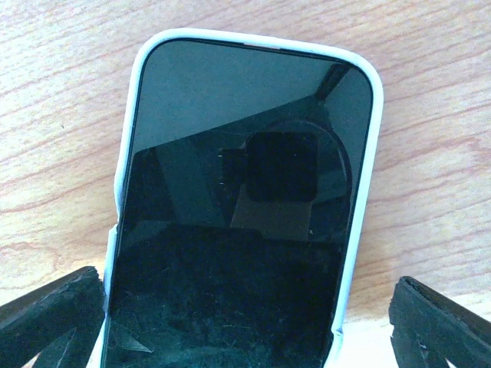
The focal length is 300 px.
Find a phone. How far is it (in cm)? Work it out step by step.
Pixel: (251, 130)
Edge pixels: (115, 191), (359, 228)
Apparent size = sqrt((359 - 115)^2 + (228 - 191)^2) = 247 px
Real size: about 7.7 cm
Depth = focal length * real size / apparent size = 300 * 7.7 / 247 = 9.4 cm
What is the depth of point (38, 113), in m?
0.106
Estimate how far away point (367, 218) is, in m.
0.099
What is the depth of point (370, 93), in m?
0.087
